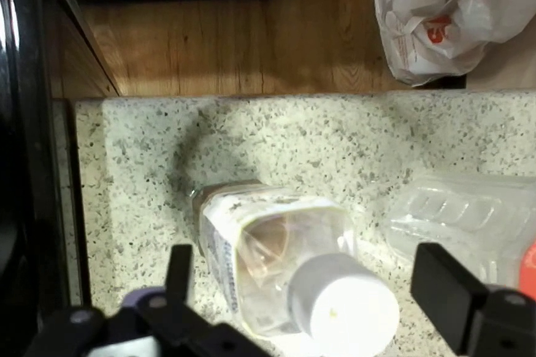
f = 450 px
1. Could a parallel gripper set to 2 inches close around the white cap @ 342,300?
(A) Yes
(B) No
(A)
